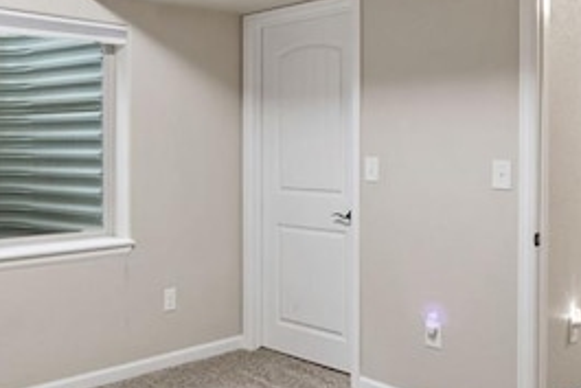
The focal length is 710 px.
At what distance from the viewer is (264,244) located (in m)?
4.36

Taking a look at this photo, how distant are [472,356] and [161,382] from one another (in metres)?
1.52

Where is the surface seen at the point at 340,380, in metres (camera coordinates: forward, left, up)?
(3.91, -0.24, -0.96)

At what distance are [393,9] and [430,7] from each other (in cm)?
20

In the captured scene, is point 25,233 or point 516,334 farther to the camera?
point 25,233

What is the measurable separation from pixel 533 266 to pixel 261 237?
65.4 inches

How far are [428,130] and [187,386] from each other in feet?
5.70

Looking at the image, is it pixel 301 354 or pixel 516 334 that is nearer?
pixel 516 334

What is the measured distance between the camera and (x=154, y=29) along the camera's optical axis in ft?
12.4

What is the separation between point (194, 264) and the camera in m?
4.09

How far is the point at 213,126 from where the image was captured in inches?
163

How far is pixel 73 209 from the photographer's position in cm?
389

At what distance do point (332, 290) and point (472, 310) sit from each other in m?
0.91

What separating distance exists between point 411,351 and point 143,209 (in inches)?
59.2

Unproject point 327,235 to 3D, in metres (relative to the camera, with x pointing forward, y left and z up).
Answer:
(4.09, -0.18, -0.22)

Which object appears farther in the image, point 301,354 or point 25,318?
point 301,354

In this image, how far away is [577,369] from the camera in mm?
3670

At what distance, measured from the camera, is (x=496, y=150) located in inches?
128

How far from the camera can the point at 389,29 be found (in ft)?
11.8

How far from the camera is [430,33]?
3432 millimetres

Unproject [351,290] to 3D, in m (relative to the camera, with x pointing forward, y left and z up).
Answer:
(3.86, -0.29, -0.49)
